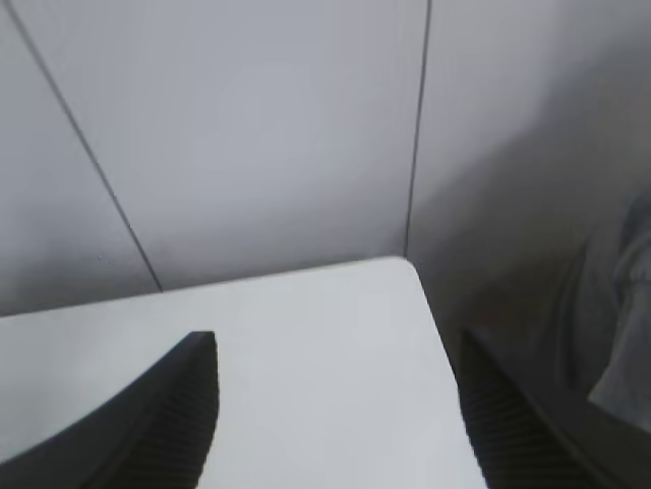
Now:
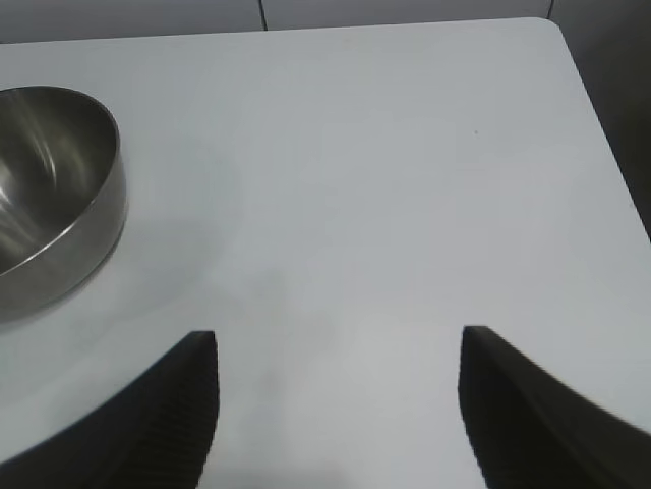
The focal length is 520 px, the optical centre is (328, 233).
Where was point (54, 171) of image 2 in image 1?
out of view
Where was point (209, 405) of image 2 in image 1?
on the gripper
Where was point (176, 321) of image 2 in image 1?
out of view
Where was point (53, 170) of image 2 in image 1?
out of view
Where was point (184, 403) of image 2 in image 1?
on the gripper
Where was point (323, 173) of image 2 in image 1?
out of view
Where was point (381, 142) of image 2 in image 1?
[248, 436]
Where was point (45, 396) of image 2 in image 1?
out of view
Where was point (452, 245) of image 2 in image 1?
out of view
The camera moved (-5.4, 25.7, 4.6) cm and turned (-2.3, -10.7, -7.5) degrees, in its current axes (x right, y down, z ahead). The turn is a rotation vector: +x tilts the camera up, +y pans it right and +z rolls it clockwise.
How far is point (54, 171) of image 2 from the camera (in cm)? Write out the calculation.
Same point in image 1: out of view, so can't triangulate
Depth ≈ 44.7 cm
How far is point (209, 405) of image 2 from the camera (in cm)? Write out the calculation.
Same point in image 1: it moves with the camera, so can't triangulate
Depth ≈ 11.3 cm
